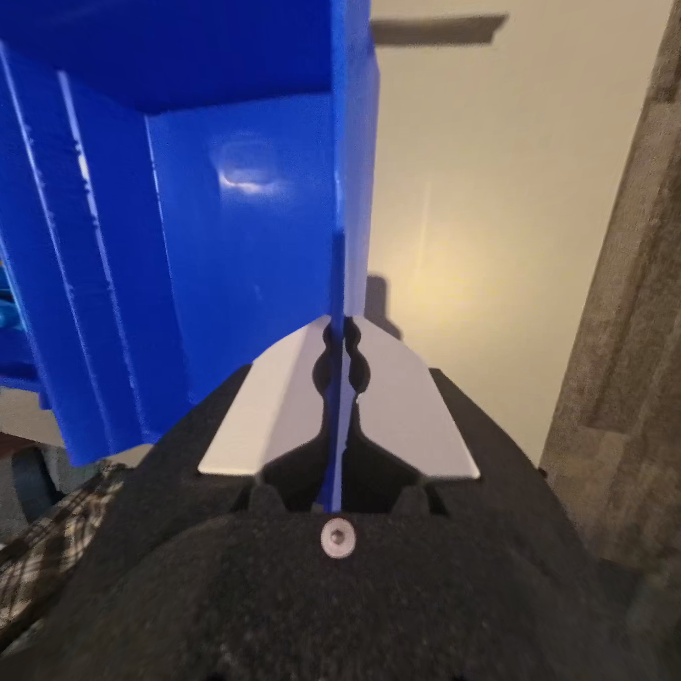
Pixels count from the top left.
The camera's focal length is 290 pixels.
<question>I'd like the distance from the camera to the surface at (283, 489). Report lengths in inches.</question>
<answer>2.7</answer>
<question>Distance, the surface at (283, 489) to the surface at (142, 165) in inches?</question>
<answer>10.5</answer>
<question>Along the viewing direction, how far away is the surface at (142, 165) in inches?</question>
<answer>8.6</answer>
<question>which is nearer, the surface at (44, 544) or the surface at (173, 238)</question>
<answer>surface at (173, 238)</answer>
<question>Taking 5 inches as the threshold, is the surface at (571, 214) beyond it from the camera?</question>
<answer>yes</answer>
